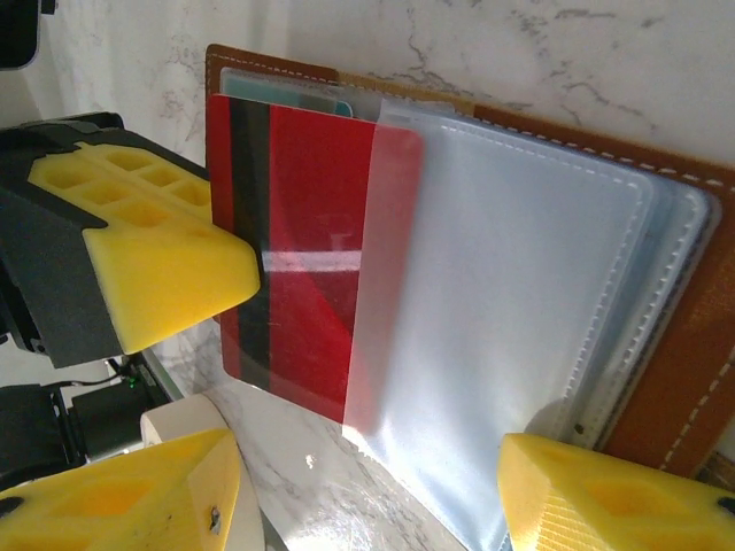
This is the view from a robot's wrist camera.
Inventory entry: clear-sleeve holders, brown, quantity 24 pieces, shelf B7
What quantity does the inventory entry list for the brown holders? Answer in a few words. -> 24 pieces
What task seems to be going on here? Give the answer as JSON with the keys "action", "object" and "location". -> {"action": "sliding in or out", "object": "red card with a black stripe", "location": "clear plastic sleeve"}
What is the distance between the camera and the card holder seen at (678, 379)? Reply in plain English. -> Measured from the camera, the card holder seen at (678, 379) is 7.1 centimetres away.
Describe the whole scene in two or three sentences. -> An open brown holder with white stitching and clear plastic sleeves lies on a white, grey-veined marble-look surface. A red card with a black stripe is partly inside one of the sleeves, with a yellow and black gripper at its outer edge. More yellow gripper fingers show along the bottom of the photo, and sunlight falls across the surface.
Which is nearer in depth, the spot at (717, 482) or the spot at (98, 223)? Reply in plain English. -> Checking the spot at (717, 482) against the spot at (98, 223), the one with less depth is the spot at (717, 482).
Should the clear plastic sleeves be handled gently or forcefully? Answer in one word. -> Gently
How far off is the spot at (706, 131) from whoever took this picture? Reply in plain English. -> The spot at (706, 131) sits 6.3 centimetres from the camera.
